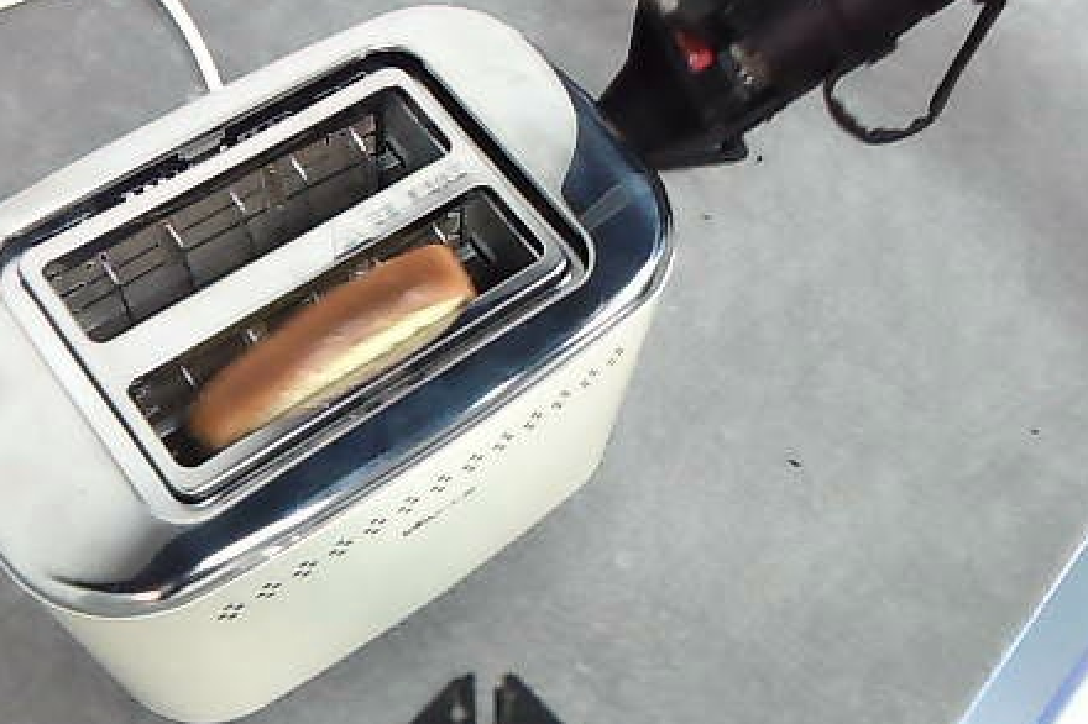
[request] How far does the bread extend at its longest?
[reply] 97 mm
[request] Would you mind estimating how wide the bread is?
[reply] 29 mm
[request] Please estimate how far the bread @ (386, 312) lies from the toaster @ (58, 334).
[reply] 101 mm
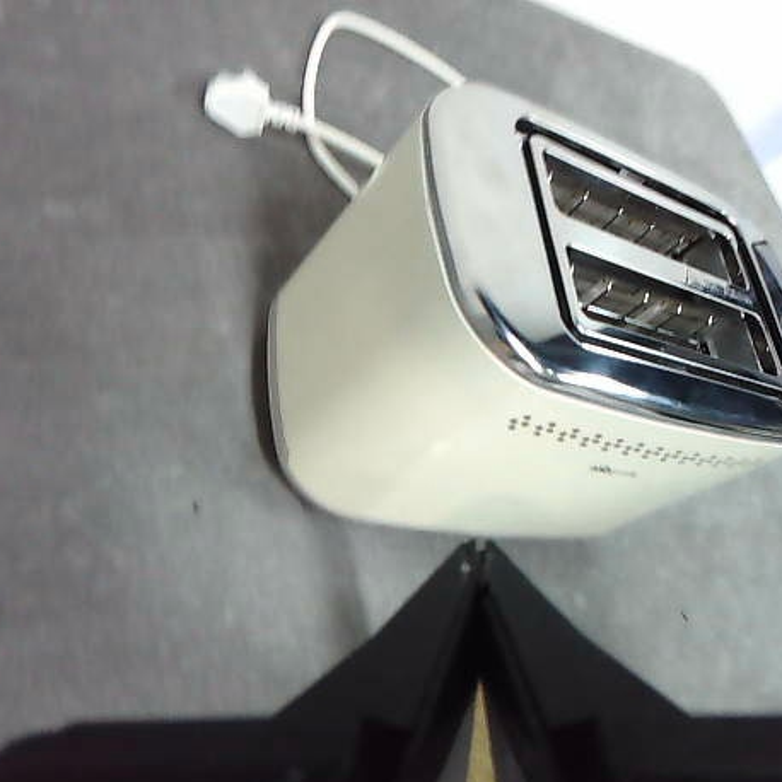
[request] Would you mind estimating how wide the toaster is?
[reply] 248 mm
